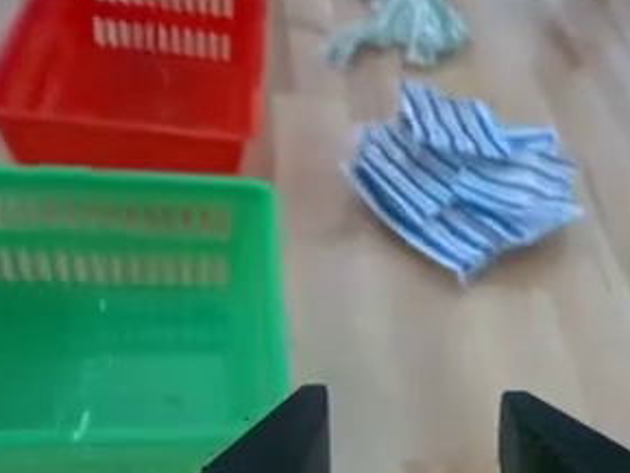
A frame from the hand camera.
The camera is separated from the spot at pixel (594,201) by 39cm.
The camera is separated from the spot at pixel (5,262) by 29cm.
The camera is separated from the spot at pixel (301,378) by 29cm.
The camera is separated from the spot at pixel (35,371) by 28cm.
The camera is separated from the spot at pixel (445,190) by 36cm.
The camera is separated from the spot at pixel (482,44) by 51cm.
